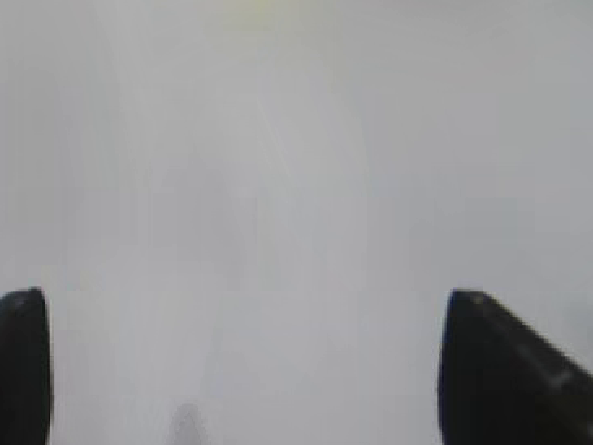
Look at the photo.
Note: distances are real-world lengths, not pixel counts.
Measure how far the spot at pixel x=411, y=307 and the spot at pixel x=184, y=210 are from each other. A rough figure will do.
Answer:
10cm
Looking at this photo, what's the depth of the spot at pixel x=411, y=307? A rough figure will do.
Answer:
32cm
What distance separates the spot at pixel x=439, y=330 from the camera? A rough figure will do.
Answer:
31cm
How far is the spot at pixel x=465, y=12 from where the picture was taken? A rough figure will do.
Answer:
41cm
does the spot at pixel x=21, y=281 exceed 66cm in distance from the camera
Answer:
No
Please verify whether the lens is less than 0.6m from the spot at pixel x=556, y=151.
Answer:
Yes
